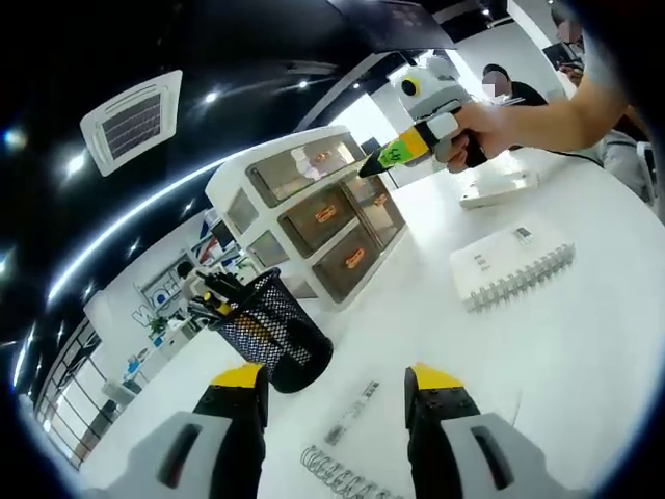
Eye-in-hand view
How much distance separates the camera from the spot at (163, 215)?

3.585 meters

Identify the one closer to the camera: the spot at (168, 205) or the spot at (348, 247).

The spot at (348, 247)

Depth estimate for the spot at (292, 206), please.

0.252 meters

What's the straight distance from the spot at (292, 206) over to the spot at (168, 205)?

4.855 meters

